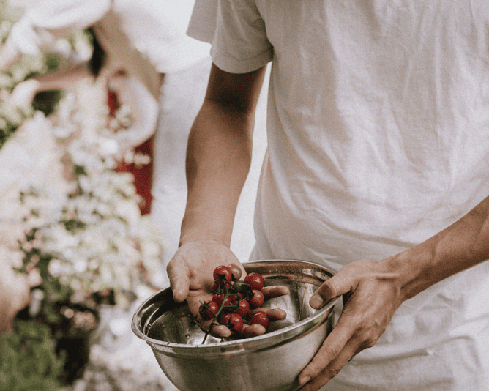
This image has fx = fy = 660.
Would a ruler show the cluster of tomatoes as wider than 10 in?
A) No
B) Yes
A) No
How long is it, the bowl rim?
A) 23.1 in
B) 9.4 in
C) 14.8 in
B) 9.4 in
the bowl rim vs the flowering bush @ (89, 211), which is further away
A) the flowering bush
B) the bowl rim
A) the flowering bush
